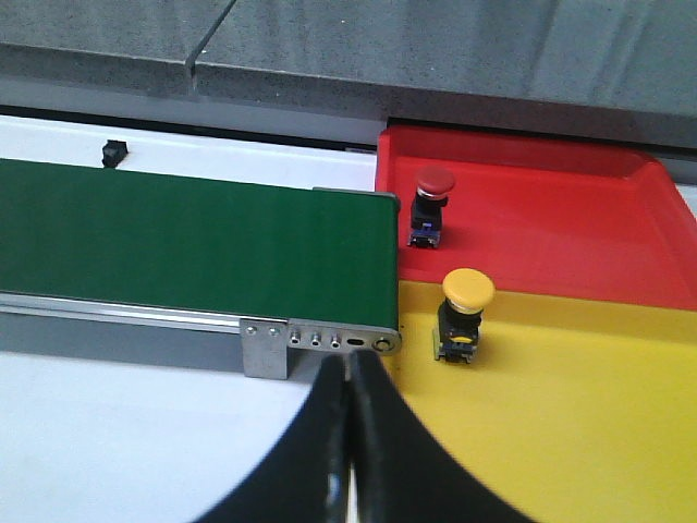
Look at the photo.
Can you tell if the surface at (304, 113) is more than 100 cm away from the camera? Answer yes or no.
no
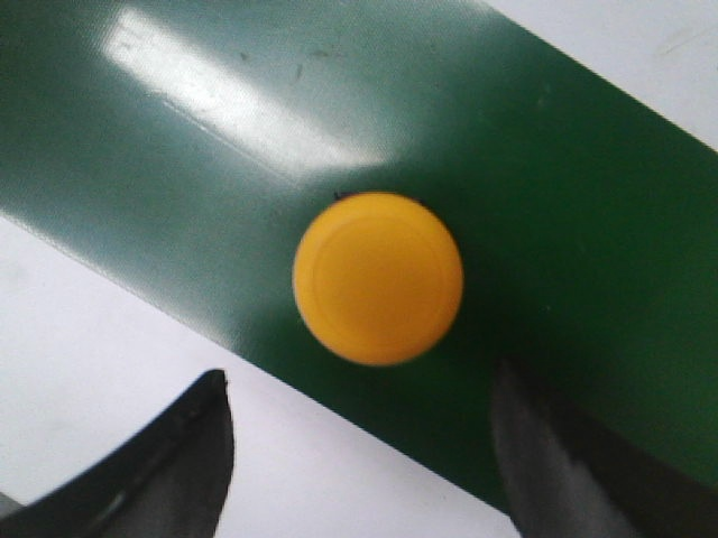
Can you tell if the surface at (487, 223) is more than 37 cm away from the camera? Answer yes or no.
no
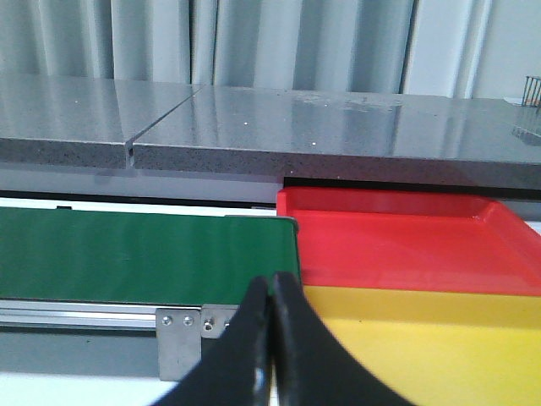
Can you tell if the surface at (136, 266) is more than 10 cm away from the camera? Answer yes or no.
yes
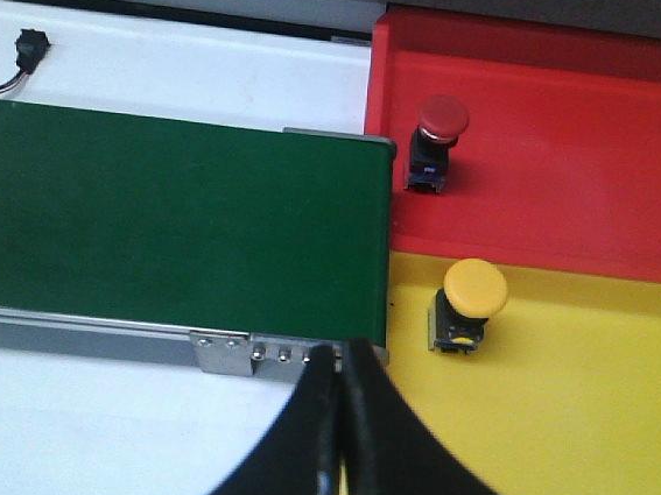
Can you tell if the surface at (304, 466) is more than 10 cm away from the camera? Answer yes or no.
no
